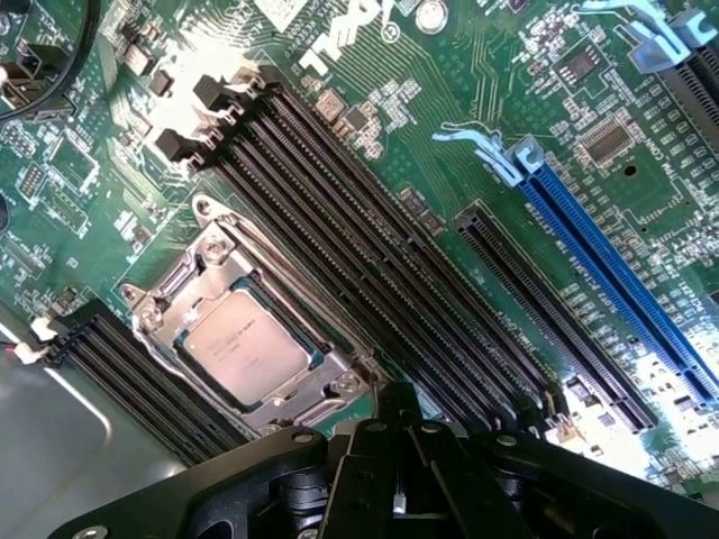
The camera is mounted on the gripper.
farther target (the point at [573, 473], the cpu at [245, 344]) = The cpu at [245, 344].
distance camera to the motherboard at [528, 147] = 4.4 inches.
depth of the point at [128, 277] = 7.0 inches.
depth at the point at [487, 197] = 5.2 inches.
the motherboard at [528, 147] distance from the point at [106, 115] = 5.4 inches.
deeper object, the point at [497, 451] vs the point at [106, 115] = The point at [106, 115].
